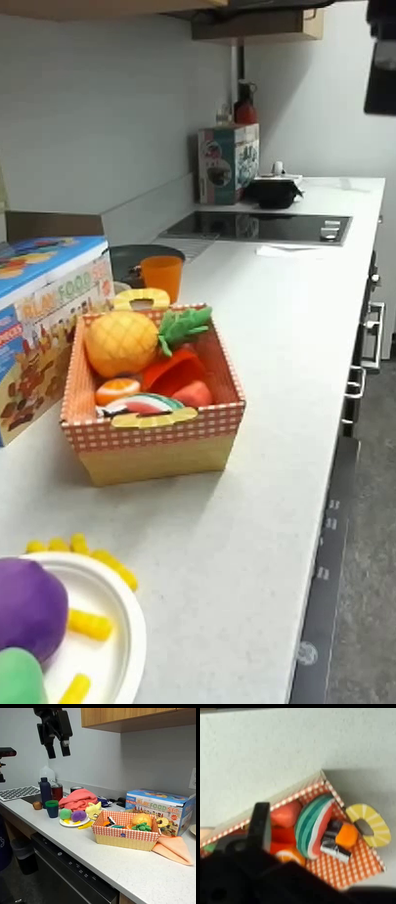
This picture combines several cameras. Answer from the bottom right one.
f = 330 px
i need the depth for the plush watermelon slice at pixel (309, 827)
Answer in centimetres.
53.0 cm
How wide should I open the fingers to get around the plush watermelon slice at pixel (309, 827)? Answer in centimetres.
5.0 cm
